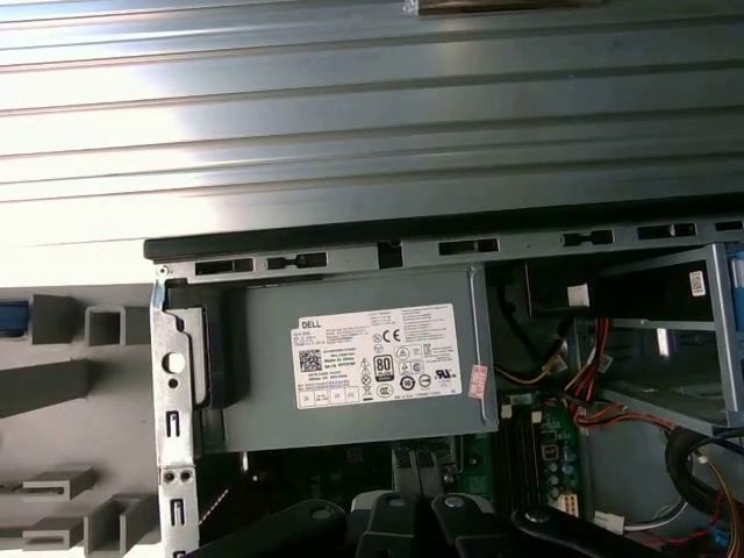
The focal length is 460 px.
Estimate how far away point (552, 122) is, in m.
0.38
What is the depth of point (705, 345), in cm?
35.7
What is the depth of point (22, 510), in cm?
36.1
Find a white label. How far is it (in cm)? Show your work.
Position in the image: (380, 355)
Edges: (294, 364), (457, 348)
Apparent size = √((457 − 294)² + (364 − 348)²) = 164 px
Physical size ≈ 7.7 cm
Depth = focal length × physical size ÷ apparent size = 460 × 7.7 ÷ 164 = 21.6 cm
